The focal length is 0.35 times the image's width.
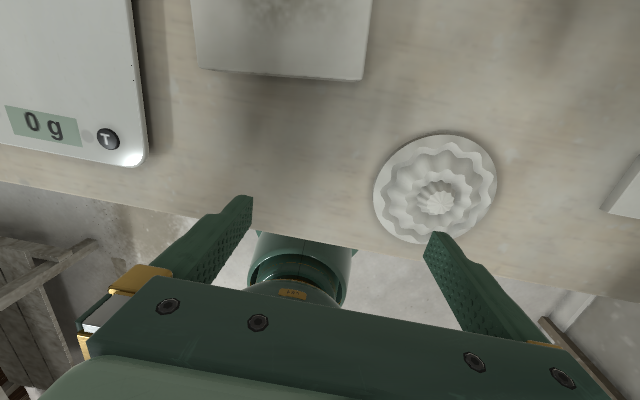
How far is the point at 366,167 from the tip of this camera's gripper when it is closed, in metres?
0.084

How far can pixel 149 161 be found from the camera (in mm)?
228

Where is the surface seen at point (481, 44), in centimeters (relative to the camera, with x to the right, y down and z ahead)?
(11.5, -11.1, 17.2)

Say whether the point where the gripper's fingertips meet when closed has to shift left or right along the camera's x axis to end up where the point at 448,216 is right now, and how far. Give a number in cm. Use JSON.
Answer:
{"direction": "right", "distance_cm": 9.9}

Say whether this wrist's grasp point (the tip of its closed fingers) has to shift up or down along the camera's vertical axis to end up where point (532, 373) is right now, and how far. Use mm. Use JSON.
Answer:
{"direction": "down", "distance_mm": 23}

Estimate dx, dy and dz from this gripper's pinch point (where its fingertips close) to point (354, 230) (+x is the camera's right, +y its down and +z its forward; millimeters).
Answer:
(22, 14, 91)

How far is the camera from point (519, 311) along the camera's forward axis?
93mm

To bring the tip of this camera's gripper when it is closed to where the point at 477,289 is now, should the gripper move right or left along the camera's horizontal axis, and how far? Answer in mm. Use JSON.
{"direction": "right", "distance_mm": 54}

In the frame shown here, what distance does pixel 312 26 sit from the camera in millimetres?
146

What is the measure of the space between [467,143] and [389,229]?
3.79 inches

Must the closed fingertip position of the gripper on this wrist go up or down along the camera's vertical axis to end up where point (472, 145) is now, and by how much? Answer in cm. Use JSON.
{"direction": "up", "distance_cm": 6.0}

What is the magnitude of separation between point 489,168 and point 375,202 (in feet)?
0.312

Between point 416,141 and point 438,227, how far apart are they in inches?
3.14

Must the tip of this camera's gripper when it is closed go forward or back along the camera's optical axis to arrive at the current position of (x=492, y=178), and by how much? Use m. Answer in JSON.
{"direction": "forward", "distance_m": 0.047}

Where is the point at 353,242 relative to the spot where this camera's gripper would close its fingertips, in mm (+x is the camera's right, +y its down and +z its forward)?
(22, 27, 97)

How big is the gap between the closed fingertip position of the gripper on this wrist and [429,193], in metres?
0.092

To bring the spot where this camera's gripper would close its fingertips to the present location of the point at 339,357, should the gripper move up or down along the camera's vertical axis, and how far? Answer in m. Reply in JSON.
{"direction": "down", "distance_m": 0.016}

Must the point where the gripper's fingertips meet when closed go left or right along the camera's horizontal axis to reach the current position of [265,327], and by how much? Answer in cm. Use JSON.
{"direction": "left", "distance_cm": 2.5}

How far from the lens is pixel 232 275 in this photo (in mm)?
1442

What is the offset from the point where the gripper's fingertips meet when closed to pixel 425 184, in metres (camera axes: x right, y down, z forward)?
(0.075, -0.030, 0.050)
